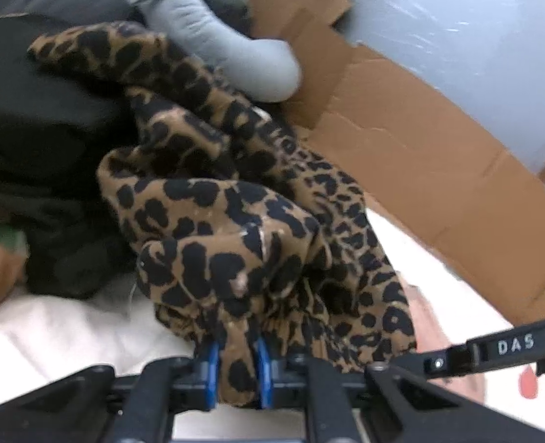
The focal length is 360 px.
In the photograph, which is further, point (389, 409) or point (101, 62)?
point (101, 62)

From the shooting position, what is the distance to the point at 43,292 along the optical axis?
8.45 inches

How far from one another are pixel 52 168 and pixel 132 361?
136mm

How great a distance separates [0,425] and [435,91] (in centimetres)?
58.6

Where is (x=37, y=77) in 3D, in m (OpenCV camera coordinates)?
(-0.131, -0.087, 0.168)

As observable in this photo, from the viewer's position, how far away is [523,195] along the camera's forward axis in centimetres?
44.8

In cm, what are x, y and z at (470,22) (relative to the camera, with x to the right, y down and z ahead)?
(29.7, -29.9, 42.8)

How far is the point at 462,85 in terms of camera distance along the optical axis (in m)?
0.476

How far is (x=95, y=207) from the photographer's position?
0.209 meters

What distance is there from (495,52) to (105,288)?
58.0 centimetres

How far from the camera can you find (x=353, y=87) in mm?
563

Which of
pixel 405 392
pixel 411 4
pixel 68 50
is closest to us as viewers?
pixel 405 392

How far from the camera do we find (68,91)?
174 millimetres

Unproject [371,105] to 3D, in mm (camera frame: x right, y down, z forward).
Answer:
(160, -187, 557)

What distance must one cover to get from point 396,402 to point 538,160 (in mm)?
574

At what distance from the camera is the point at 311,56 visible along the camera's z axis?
1.771ft

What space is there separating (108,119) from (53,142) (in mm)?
33

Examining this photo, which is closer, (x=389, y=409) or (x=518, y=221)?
(x=389, y=409)

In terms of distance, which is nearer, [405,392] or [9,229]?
[405,392]

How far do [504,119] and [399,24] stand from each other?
21.2 centimetres

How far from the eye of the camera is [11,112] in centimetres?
15.3

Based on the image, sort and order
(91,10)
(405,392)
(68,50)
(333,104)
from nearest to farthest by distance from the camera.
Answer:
(405,392) → (68,50) → (91,10) → (333,104)

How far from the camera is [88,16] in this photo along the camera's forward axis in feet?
1.104
